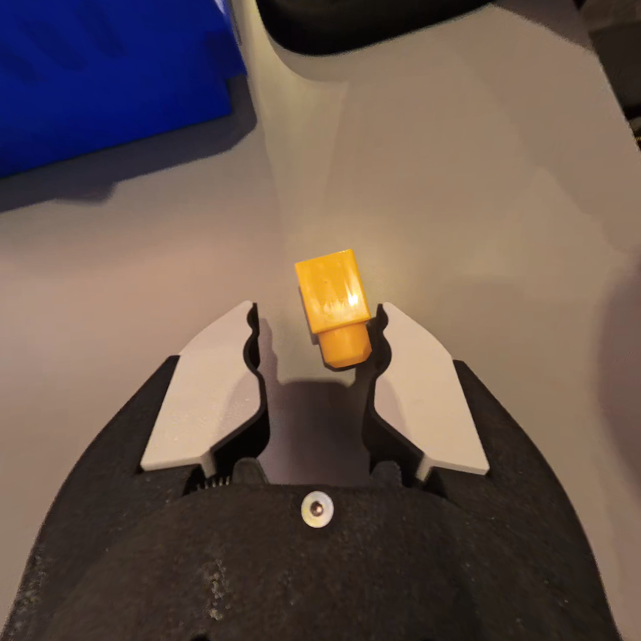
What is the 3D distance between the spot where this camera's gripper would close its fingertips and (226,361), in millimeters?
67

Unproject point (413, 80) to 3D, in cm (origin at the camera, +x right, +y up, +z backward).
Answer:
(6.3, 16.3, -18.2)

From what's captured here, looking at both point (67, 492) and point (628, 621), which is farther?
point (628, 621)

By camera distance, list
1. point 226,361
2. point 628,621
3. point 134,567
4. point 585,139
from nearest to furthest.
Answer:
point 134,567, point 226,361, point 628,621, point 585,139

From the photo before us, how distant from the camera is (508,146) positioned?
17.4cm

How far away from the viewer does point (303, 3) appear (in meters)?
0.170

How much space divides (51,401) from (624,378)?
347 mm

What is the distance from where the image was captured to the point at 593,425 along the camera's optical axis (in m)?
0.153

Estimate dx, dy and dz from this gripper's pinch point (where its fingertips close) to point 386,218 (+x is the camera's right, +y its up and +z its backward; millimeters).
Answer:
(43, 58, -29)

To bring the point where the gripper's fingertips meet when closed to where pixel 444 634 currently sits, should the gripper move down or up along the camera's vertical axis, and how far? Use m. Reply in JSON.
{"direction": "down", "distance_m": 0.051}

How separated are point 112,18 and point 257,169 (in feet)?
0.282

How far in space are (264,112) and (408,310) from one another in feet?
0.550

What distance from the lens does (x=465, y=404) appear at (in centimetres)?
7.5

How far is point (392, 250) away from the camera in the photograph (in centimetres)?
17.1

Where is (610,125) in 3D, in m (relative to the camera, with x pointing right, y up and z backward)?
(0.185, 0.124, -0.171)

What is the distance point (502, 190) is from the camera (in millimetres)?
171

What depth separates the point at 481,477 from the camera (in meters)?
0.059

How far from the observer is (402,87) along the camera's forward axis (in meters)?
0.182

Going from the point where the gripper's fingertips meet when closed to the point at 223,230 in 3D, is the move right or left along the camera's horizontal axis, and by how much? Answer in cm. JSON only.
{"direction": "left", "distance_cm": 6.3}

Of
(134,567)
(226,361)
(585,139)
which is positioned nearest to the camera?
(134,567)

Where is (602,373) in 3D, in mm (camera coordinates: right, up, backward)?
(163, -31, -156)

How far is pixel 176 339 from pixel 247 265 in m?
0.065

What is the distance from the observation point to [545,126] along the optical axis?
0.174m

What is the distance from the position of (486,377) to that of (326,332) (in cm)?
10.1

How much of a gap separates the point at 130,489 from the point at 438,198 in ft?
0.655

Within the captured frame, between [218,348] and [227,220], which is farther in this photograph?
[227,220]
